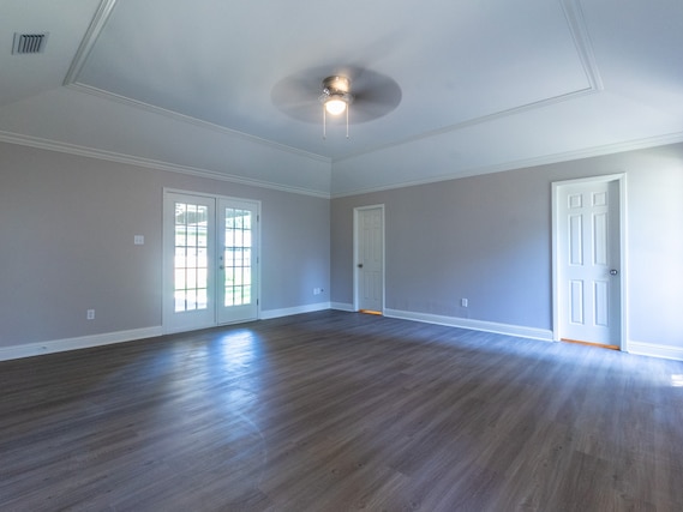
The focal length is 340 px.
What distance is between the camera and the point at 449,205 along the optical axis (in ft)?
19.1

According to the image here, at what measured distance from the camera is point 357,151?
19.0 feet

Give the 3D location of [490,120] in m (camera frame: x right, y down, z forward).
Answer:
(1.88, -1.72, 4.41)

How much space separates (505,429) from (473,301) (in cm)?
332

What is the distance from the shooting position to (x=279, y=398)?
2813 millimetres

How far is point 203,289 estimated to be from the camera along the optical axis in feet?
17.7

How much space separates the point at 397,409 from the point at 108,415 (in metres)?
2.18

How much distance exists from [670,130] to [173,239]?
6.40 m

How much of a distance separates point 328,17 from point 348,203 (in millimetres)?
4827

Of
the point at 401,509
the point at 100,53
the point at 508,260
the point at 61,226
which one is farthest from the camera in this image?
the point at 508,260

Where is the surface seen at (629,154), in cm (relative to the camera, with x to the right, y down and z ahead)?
(350, -125, 432)

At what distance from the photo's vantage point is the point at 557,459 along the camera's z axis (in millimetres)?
2055

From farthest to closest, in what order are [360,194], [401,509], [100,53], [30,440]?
[360,194]
[100,53]
[30,440]
[401,509]

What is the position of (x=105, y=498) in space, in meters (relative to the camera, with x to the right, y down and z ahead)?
(-1.16, 1.18, 1.61)

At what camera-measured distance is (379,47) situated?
2.83 m

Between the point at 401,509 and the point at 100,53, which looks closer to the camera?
the point at 401,509

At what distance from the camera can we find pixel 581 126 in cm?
422

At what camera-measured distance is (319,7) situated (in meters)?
2.37

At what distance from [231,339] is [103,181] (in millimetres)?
2718

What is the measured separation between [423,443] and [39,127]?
4.96 m

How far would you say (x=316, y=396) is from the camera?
9.45 ft

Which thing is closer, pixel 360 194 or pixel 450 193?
pixel 450 193

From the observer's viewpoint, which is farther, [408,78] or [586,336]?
[586,336]
